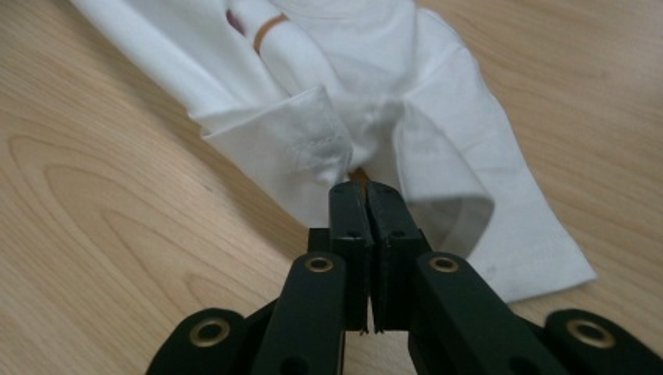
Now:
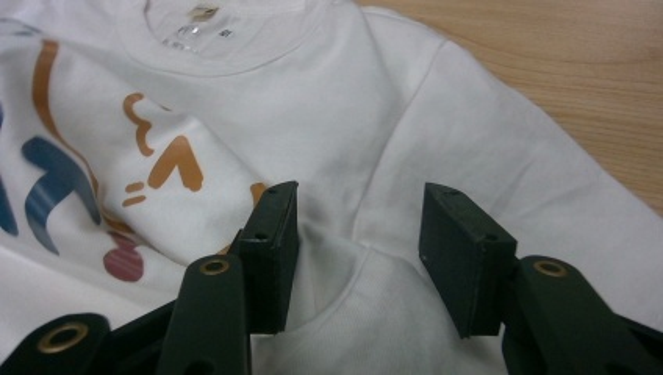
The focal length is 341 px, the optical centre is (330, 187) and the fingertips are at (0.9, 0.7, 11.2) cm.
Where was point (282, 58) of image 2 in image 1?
[348, 20]
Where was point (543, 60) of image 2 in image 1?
[533, 60]
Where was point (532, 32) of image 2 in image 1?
[531, 41]
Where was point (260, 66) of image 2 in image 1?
[331, 18]
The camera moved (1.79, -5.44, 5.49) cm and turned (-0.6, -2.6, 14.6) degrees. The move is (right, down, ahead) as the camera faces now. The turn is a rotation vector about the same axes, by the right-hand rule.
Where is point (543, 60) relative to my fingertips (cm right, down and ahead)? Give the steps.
Same point in image 1: (533, 60)
Lens distortion: small
Without the rotation = (533, 60) rotated by (0.6, 2.6, -14.6) degrees = (515, 2)
Parallax in y = 2 - 60 = -58 px
Pixels from centre = 2 - 187 = -185 px
Depth = (focal length * move down - pixels from centre * move ahead) / parallax = (341 * (-5.44) - (-185) * 5.49) / (-58) = (-1855.04 - (-1015.65)) / (-58) = -839.39 / (-58) = 14.5 cm
Right of the camera = (x - centre x) * depth / focal length = (543 - 330) * 14.5 / 341 = 9.1 cm
Down from the camera = (y - centre y) * depth / focal length = (60 - 187) * 14.5 / 341 = -5.4 cm
Offset = (right, down, depth) - fingertips = (9.1, -5.4, 14.5) - (0.9, 0.7, 11.2) = (8.2, -6.1, 3.3) cm
Between the fingers? no
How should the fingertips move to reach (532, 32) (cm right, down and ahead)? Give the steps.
Same point in image 1: (531, 41)
Lens distortion: small
Without the rotation = (531, 41) rotated by (0.6, 2.6, -14.6) degrees = (508, -17)
Parallax in y = -17 - 32 = -49 px
Pixels from centre = -17 - 187 = -204 px
Depth = (focal length * move down - pixels from centre * move ahead) / parallax = (341 * (-5.44) - (-204) * 5.49) / (-49) = (-1855.04 - (-1119.96)) / (-49) = -735.08 / (-49) = 15.0 cm
Right of the camera = (x - centre x) * depth / focal length = (532 - 330) * 15.0 / 341 = 8.9 cm
Down from the camera = (y - centre y) * depth / focal length = (32 - 187) * 15.0 / 341 = -6.8 cm
Offset = (right, down, depth) - fingertips = (8.9, -6.8, 15.0) - (0.9, 0.7, 11.2) = (8.0, -7.5, 3.8) cm
Between the fingers? no
